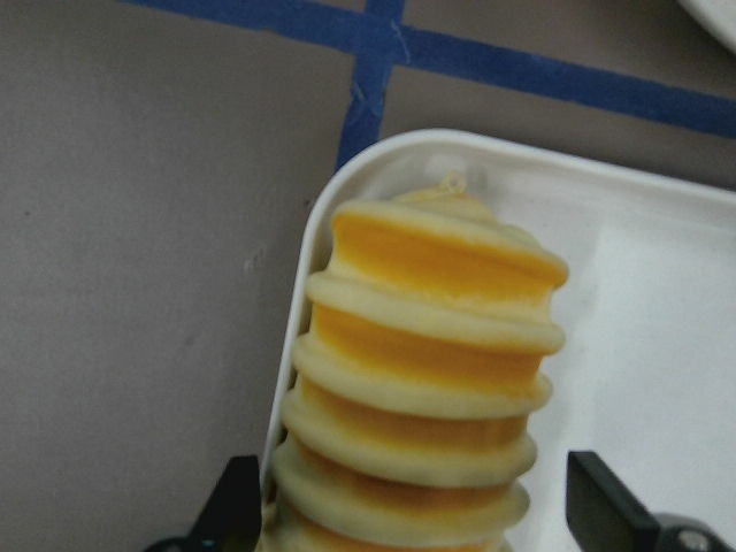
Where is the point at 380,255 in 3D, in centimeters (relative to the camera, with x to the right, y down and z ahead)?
(0.1, -0.4, 11.9)

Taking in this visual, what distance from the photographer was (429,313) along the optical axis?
0.372 feet

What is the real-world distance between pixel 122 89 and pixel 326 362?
0.092m

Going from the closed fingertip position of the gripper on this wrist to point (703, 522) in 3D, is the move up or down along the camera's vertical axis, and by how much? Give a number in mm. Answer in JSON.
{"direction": "down", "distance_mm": 20}

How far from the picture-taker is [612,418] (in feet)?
0.528

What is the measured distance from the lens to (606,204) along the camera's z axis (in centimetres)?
14.7

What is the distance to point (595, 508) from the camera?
5.01 inches

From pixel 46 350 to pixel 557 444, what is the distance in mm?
155

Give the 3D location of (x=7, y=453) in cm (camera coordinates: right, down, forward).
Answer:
(-11.2, 5.5, 16.1)

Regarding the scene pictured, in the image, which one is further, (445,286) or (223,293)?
(223,293)

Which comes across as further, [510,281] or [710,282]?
[710,282]

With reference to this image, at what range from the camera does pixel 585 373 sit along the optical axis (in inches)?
6.22

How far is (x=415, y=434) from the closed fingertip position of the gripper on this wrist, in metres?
0.048

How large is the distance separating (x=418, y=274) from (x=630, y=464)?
103 mm

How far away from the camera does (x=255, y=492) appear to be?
14.1 cm

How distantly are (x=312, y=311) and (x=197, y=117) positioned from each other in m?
0.062

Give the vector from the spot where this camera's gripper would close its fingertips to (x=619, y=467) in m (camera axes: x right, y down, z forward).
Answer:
(0.065, 0.000, 0.004)

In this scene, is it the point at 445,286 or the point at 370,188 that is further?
the point at 370,188

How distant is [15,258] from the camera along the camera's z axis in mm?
150

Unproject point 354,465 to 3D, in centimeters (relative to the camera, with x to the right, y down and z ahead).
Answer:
(-0.4, 4.3, 11.8)

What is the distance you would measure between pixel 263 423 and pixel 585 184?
11.5 centimetres

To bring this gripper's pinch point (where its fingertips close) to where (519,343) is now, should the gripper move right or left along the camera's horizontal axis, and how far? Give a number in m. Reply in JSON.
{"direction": "right", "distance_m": 0.021}

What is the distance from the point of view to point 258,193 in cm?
14.8

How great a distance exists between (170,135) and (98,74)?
0.024 meters

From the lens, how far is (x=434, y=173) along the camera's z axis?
0.469ft
